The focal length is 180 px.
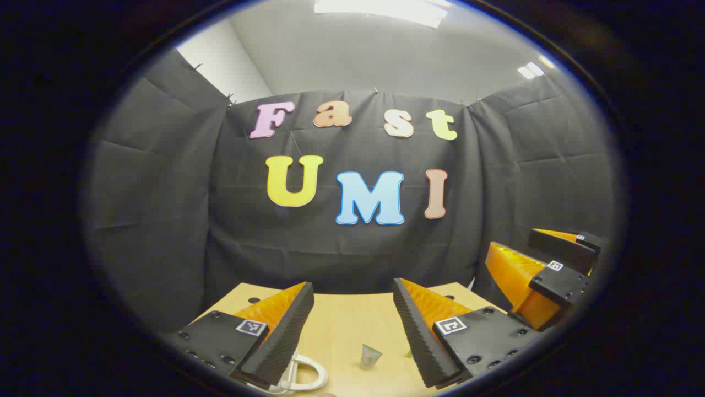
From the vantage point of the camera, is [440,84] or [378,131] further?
[440,84]

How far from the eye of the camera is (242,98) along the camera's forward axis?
1.804 meters

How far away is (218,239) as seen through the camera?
3.340 ft

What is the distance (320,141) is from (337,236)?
69.2cm

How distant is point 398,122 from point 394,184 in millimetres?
512

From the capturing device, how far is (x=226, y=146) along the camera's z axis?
1.075 m

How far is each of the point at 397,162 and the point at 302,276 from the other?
1.033 m

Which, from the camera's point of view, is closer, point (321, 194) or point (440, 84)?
point (321, 194)

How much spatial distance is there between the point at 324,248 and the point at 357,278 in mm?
303

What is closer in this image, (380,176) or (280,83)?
(380,176)

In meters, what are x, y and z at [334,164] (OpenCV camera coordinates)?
(-0.121, -0.253, 1.068)

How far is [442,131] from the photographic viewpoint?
105.7 centimetres

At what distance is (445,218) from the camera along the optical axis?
1.008m

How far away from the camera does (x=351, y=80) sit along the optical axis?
2062 millimetres

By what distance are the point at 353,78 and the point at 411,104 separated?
1.597 m

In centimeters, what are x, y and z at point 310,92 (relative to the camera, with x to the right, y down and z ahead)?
(-33.4, -95.7, 111.2)

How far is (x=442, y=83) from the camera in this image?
165.8cm

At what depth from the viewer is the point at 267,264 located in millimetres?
1011

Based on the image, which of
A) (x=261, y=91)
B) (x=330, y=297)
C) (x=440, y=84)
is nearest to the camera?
(x=330, y=297)

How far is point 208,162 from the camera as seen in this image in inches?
39.93

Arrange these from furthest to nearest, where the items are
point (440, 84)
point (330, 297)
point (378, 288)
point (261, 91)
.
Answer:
point (261, 91)
point (440, 84)
point (378, 288)
point (330, 297)

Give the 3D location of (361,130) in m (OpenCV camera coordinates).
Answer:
(0.053, -0.522, 1.083)

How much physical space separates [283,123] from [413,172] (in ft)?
3.237
